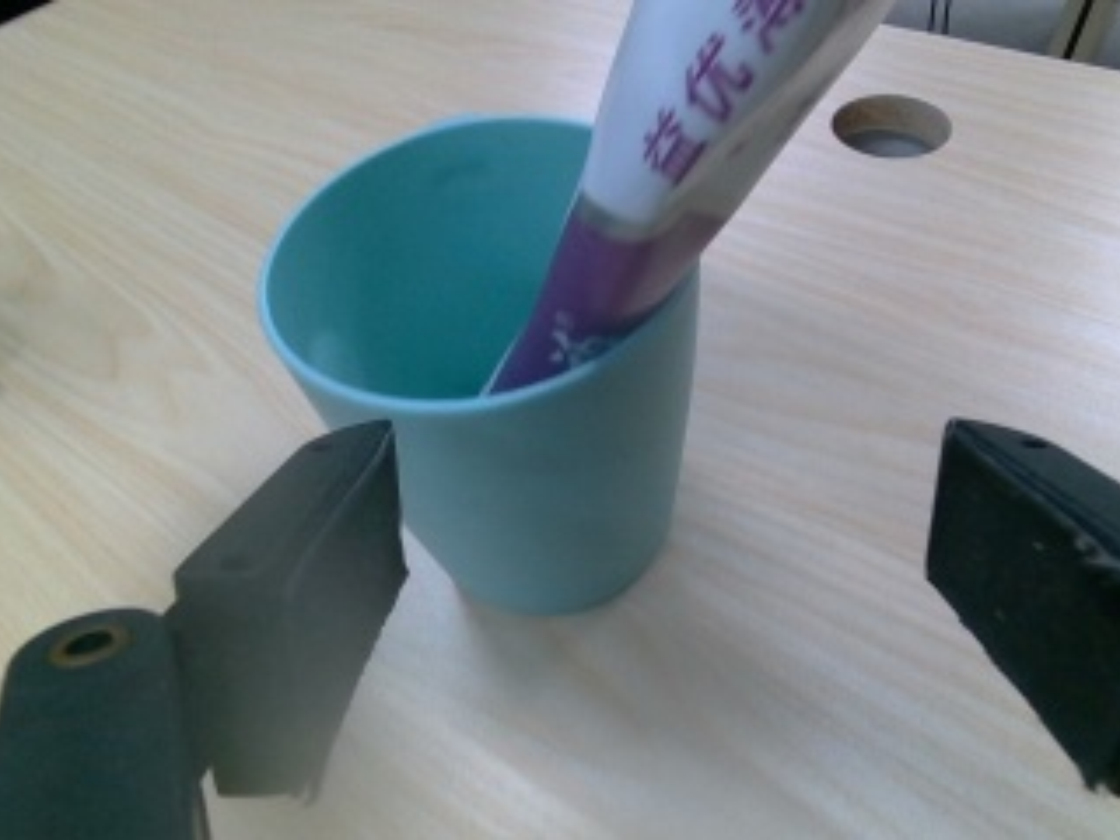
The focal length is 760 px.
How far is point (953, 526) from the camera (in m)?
0.093
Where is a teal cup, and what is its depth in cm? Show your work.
Position in the image: (404, 271)
Endpoints: (370, 159), (659, 550)
Span in pixels = sqrt((659 - 370)^2 + (550 - 159)^2) = 486 px
True span ≈ 12.0 cm
Depth = focal length * true span / span in pixels = 760 * 12.0 / 486 = 18.8 cm
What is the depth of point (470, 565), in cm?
18.2
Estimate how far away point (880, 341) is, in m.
0.256
